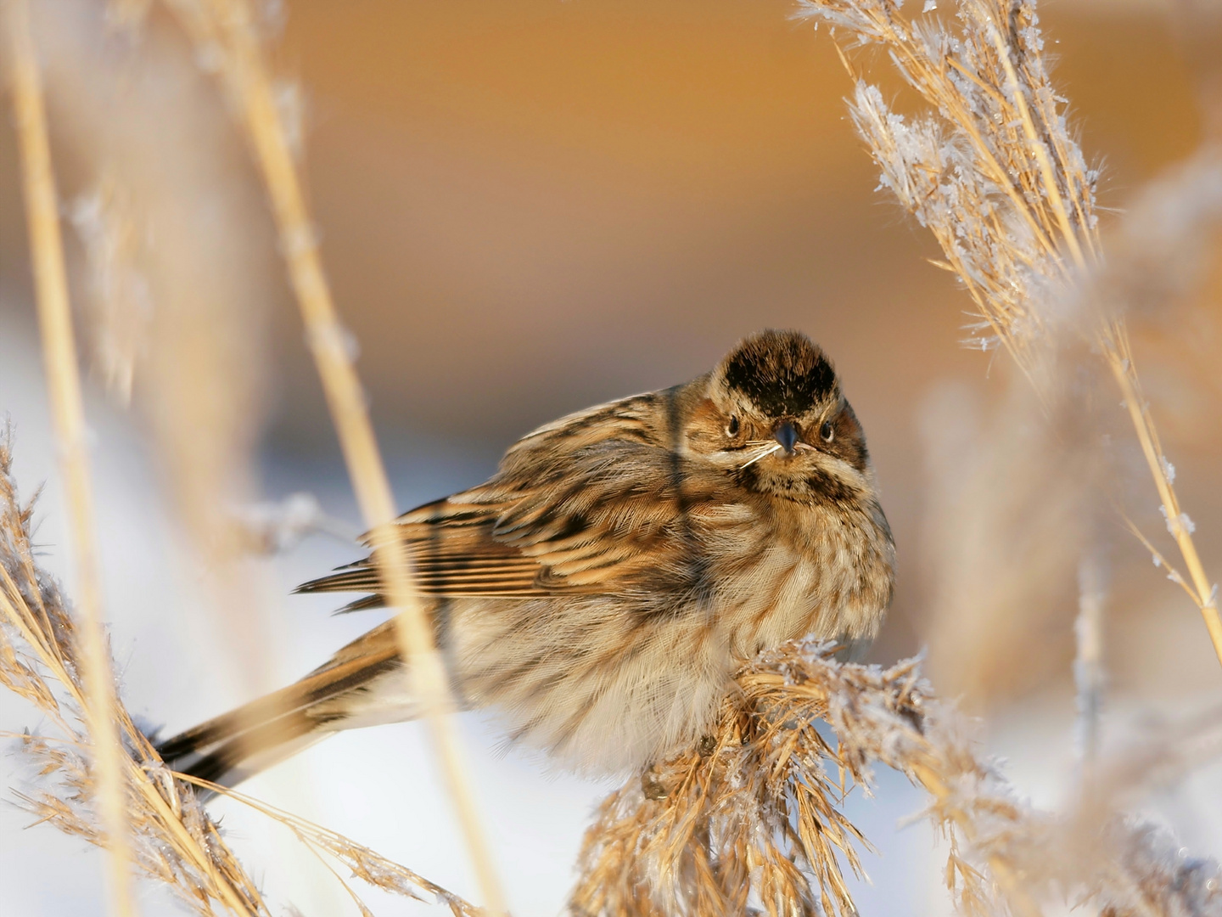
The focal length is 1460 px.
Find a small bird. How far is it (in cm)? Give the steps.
Position in the image: (611, 575)
Edges: (183, 770), (868, 458)
Size in the image = √((868 - 183)² + (770 - 458)²) = 753 px
Physical size ≈ 13.0 cm
Distance from the camera = focal length · physical size / size in the image = 1460 · 13.0 / 753 = 25.2 cm
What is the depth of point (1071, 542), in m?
0.168
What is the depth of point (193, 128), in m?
0.159
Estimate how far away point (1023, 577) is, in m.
0.173
